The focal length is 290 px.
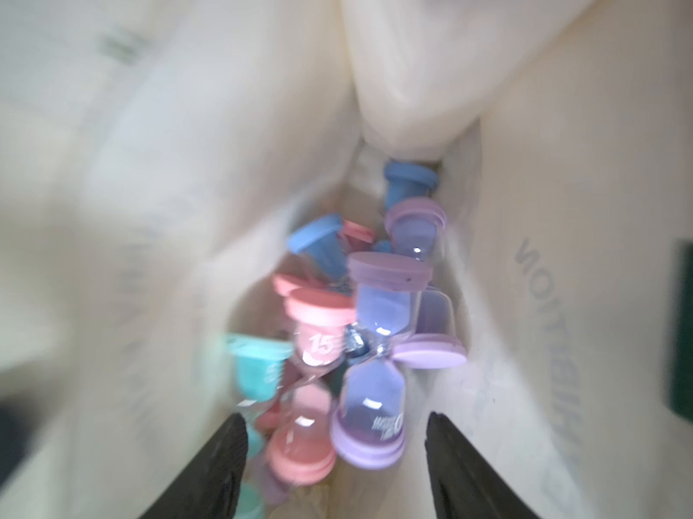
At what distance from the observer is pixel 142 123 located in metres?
0.08

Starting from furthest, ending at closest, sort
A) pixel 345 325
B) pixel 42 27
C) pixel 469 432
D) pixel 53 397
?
pixel 345 325, pixel 469 432, pixel 53 397, pixel 42 27

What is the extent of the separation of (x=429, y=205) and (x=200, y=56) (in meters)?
0.16

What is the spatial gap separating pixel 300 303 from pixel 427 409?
0.322ft

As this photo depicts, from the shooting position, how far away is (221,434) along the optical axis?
0.265ft

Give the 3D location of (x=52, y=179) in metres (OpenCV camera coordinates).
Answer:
(-0.069, -0.018, 0.069)

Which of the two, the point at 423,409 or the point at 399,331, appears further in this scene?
the point at 423,409

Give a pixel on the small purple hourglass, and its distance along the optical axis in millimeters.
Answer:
[369, 423], 158 millimeters

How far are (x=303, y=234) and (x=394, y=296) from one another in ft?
0.25

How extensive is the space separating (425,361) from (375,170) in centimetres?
15.3

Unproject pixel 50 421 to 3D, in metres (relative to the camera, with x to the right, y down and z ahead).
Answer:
(-0.083, 0.042, 0.081)

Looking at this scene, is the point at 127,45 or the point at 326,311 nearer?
the point at 127,45

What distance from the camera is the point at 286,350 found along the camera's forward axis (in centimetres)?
18.3

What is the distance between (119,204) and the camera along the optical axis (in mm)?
84

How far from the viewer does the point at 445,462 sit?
79mm

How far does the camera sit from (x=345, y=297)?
180 mm

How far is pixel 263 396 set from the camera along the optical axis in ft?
0.60

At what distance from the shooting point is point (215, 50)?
0.08 meters
